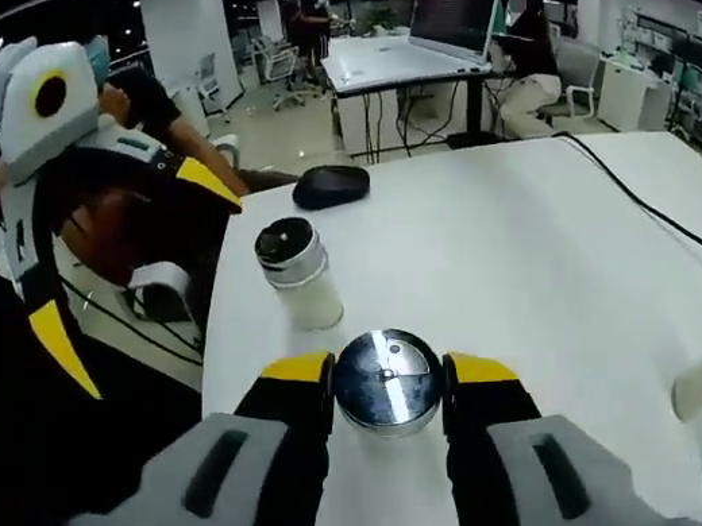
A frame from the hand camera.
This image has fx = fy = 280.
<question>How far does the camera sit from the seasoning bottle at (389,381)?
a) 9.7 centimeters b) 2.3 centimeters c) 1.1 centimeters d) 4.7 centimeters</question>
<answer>a)</answer>
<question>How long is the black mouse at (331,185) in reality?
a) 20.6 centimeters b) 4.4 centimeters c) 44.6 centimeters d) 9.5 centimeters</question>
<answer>d)</answer>
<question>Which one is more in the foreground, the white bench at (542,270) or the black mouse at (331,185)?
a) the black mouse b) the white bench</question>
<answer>b)</answer>
